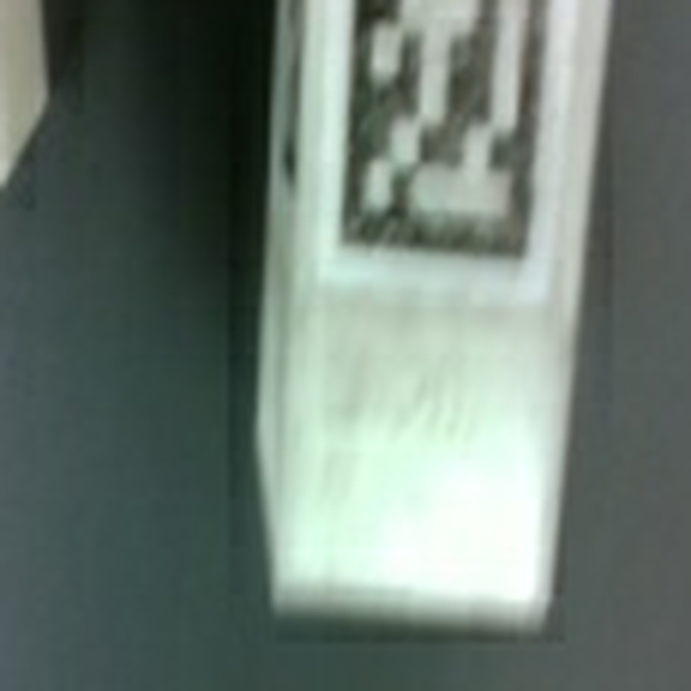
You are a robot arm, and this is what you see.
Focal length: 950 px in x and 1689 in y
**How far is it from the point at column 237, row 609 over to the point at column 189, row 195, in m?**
0.034

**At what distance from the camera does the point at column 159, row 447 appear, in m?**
0.127

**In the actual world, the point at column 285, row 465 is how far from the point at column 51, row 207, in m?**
0.041

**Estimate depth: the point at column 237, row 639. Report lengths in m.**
0.133

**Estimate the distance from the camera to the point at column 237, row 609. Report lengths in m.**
0.132

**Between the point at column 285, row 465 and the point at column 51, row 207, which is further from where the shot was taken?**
point at column 51, row 207

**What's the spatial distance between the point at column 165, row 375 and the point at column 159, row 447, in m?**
0.006

